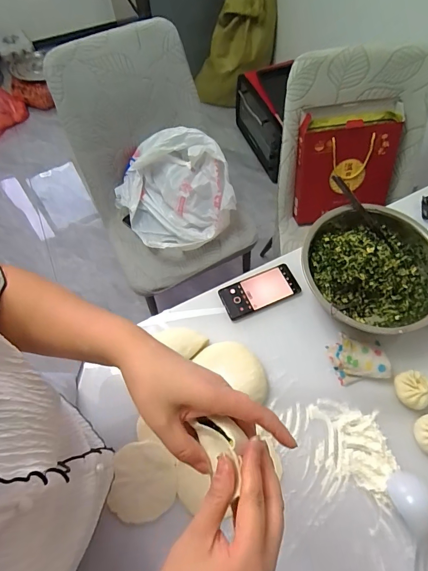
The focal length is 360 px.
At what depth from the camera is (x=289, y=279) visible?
2.523 feet

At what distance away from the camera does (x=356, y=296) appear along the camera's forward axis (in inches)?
27.93

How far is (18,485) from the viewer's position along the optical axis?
0.796 feet

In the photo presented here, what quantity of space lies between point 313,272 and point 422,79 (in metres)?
0.67

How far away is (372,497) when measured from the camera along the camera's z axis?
608 mm

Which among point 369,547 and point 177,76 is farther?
point 177,76

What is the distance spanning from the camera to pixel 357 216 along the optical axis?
0.74m

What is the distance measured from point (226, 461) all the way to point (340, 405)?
1.437ft

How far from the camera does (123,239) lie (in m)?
1.20

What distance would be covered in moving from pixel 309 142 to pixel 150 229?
55.4 cm

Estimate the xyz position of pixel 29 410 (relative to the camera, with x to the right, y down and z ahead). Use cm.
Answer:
(-14.9, 10.0, 29.9)

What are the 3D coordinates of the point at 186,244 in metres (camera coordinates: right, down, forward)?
(-0.083, -0.124, 1.081)

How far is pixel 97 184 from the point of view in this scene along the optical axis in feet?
3.67

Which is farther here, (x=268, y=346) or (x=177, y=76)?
(x=177, y=76)

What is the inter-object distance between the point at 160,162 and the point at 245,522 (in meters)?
1.06

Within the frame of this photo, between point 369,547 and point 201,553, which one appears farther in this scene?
point 369,547

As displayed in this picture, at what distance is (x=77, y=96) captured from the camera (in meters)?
1.00

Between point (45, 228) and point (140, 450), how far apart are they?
1.53 m

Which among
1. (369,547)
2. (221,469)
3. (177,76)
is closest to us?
(221,469)

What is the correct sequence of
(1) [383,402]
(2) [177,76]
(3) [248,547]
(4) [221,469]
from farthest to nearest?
(2) [177,76] > (1) [383,402] > (4) [221,469] > (3) [248,547]

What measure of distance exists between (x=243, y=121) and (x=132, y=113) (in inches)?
36.84

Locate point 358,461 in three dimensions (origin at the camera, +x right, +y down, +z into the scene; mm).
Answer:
(245, 298, 628)

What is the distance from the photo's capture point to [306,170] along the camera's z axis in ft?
3.45
